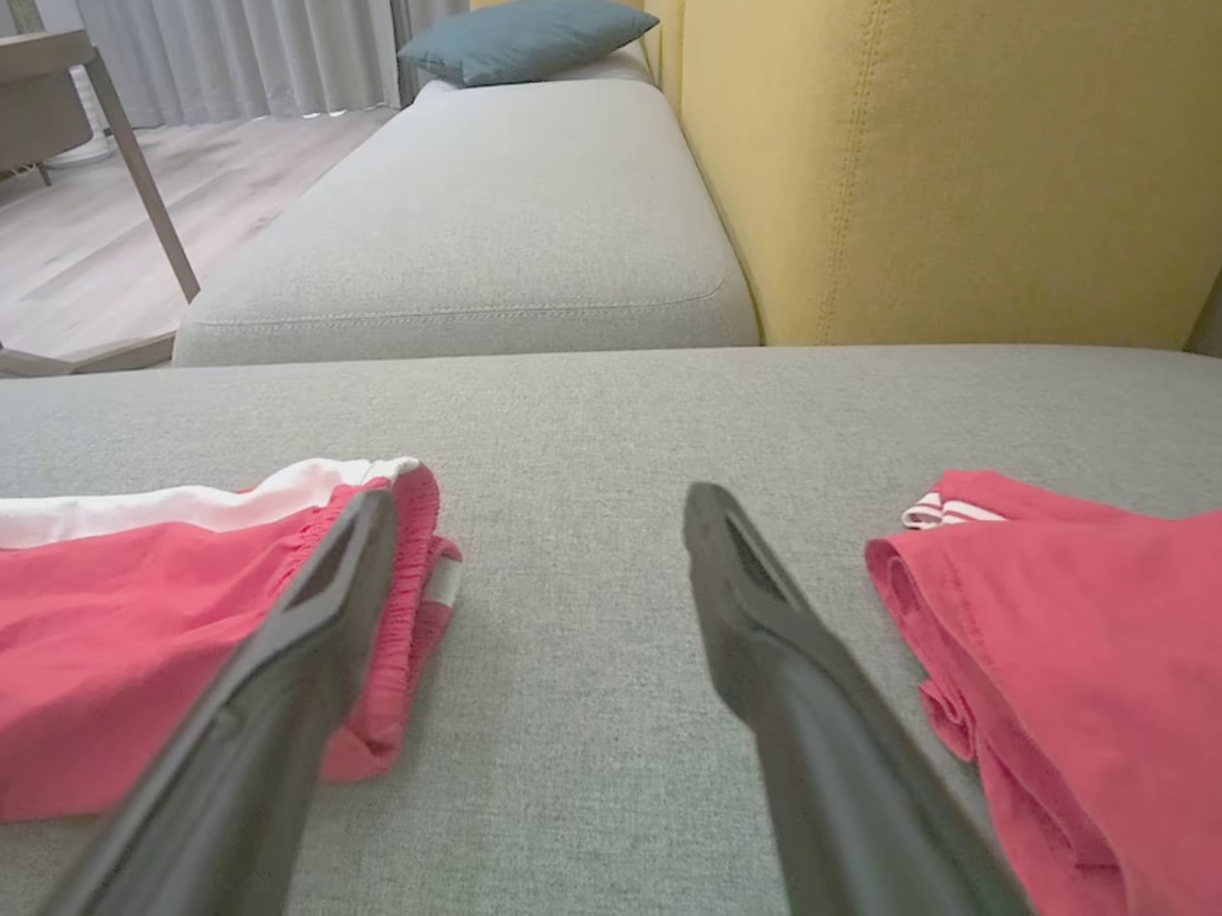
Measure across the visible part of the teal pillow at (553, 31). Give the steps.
Actual size ~ 51.7 cm
Edge pixels: (420, 67), (637, 9)
Size in pixels = sqrt((637 - 420)**2 + (67 - 9)**2) = 225 px
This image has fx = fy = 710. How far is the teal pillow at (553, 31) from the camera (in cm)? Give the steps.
Distance = focal length * actual size / size in pixels = 710 * 51.7 / 225 = 163.1 cm
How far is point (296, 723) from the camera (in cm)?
7.3
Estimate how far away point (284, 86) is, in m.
3.553
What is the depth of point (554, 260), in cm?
65.6
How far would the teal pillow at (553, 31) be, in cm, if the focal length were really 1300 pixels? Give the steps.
Distance = focal length * actual size / size in pixels = 1300 * 51.7 / 225 = 298.7 cm
